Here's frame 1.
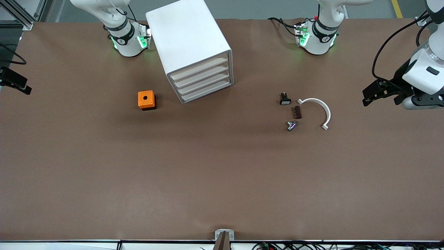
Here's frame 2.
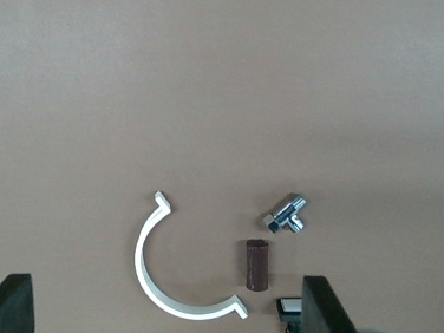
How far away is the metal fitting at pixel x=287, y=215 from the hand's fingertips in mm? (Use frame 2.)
448 millimetres.
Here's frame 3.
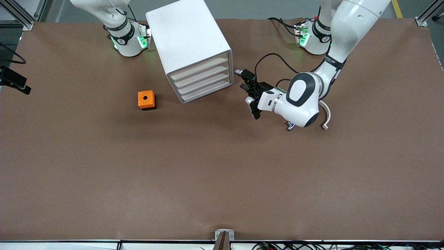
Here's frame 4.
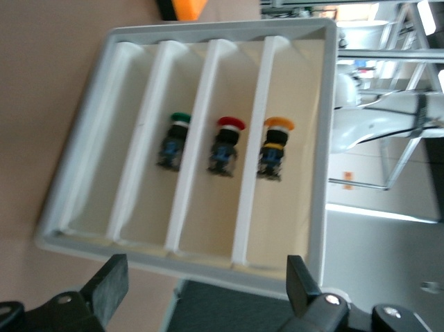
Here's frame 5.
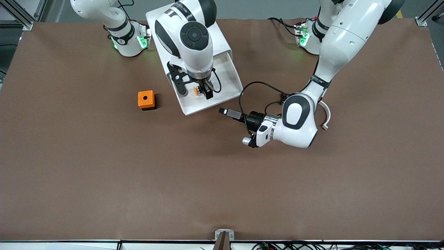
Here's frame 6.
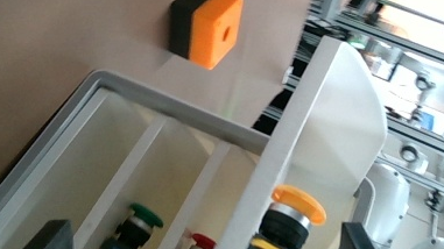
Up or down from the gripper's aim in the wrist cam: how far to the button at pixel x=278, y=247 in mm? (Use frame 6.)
Down by 47 millimetres.
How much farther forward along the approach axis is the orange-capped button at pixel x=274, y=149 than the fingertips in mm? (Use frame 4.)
173 millimetres.
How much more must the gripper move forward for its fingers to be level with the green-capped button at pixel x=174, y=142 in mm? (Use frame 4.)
202 millimetres.
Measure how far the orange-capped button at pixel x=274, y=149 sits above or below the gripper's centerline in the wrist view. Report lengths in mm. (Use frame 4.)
Up by 72 millimetres.
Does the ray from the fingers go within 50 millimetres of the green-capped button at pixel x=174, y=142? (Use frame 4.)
No.
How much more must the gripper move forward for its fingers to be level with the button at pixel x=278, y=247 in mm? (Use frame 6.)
96 millimetres.
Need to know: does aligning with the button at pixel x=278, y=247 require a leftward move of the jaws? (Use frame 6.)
No.
